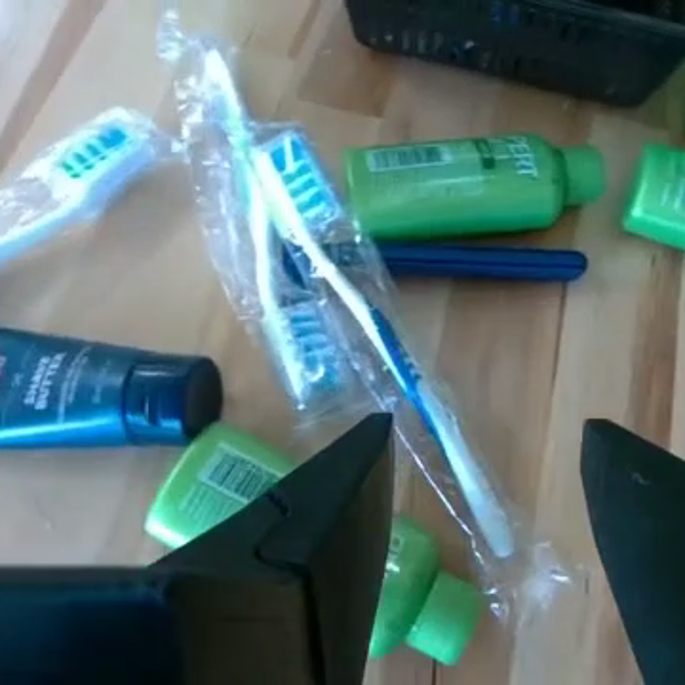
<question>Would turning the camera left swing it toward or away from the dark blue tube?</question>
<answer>toward</answer>
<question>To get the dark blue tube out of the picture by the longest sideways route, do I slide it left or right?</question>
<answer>right</answer>
